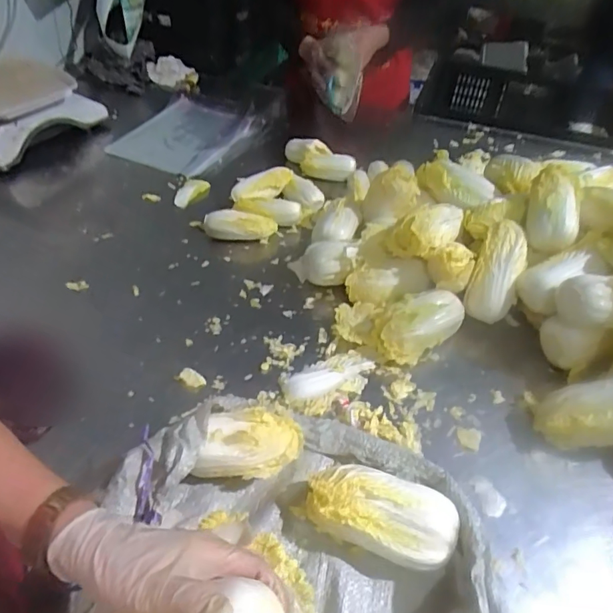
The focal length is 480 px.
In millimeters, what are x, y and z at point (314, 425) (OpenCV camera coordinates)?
(10, 140, 566)

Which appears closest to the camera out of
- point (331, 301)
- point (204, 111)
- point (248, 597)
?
point (248, 597)

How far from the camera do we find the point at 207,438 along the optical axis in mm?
509

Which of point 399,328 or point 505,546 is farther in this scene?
point 399,328

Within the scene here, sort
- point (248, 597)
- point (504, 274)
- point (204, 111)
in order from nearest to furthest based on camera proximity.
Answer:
1. point (248, 597)
2. point (504, 274)
3. point (204, 111)

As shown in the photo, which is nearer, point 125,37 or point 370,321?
point 370,321

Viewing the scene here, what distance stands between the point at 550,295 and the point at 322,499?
0.418 meters

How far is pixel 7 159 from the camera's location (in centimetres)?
93.2

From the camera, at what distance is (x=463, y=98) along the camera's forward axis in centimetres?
166.7

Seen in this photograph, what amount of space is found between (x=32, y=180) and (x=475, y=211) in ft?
2.795

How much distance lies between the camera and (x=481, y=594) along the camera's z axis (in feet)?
1.366

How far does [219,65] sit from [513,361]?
1.021 metres

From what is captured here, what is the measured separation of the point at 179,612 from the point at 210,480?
252mm

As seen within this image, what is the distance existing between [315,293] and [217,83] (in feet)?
2.760

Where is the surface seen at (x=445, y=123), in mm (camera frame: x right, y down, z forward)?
(357, -472, 1239)

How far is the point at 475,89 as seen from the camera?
1606mm

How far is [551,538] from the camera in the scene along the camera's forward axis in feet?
1.688

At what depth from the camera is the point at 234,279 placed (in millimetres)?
783

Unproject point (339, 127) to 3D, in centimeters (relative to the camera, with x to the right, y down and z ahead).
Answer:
(9.4, -50.8, 136.7)

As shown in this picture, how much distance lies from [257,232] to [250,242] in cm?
2.1

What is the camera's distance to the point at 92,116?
3.226ft

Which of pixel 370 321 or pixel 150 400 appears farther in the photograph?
pixel 370 321

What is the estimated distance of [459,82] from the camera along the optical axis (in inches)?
64.86
